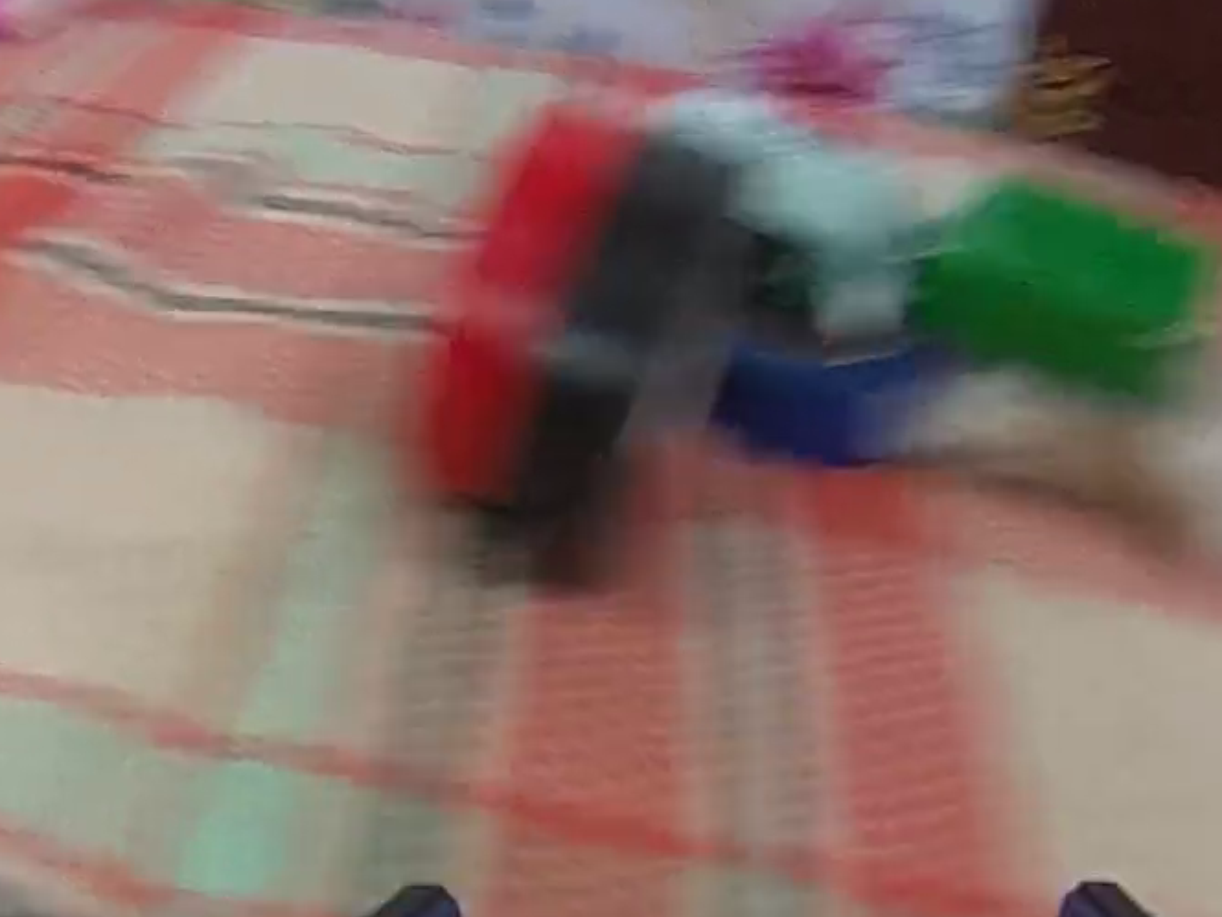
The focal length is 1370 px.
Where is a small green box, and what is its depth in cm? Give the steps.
Location: (1053, 282)
Opposite edges: (937, 247), (1202, 338)
Apparent span = √((1202 − 937)² + (338 − 247)²) = 280 px
Physical span ≈ 6.0 cm
Distance from the camera = focal length × physical span / apparent span = 1370 × 6.0 / 280 = 29.4 cm
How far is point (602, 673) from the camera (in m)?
0.222
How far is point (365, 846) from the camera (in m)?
0.182
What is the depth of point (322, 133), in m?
0.352
